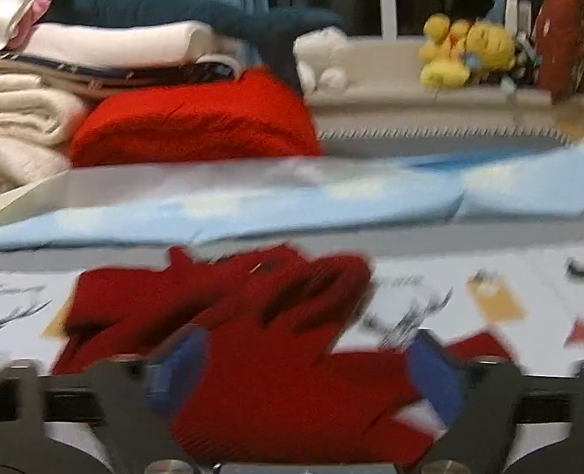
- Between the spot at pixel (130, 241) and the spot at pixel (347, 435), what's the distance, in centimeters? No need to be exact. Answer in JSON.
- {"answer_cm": 66}
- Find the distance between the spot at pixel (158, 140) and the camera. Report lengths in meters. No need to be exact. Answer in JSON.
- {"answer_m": 0.98}
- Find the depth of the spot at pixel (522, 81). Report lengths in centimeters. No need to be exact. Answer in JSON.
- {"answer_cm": 146}
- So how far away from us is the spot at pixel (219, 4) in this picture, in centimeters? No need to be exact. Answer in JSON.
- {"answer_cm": 109}
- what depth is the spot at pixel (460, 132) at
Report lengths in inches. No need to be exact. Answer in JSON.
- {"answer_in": 56}
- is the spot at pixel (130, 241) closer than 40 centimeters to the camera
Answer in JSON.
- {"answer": false}
